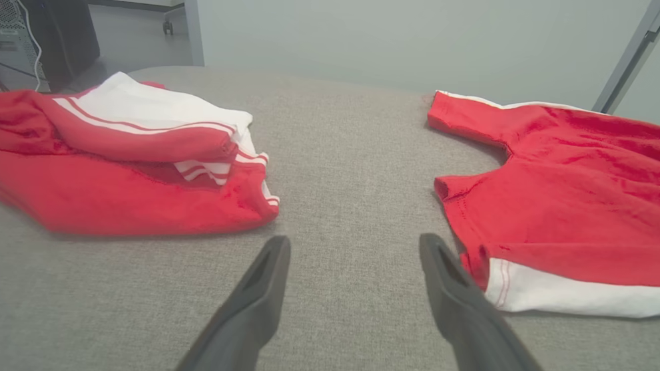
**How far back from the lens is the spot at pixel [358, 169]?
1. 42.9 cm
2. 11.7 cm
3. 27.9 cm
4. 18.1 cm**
3. 27.9 cm

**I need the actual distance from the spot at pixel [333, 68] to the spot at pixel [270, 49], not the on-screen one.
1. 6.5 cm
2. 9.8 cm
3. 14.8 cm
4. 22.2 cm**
3. 14.8 cm

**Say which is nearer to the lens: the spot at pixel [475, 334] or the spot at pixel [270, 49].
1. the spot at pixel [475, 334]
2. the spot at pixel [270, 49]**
1. the spot at pixel [475, 334]

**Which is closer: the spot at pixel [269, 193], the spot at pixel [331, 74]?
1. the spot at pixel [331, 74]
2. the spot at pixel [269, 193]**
2. the spot at pixel [269, 193]

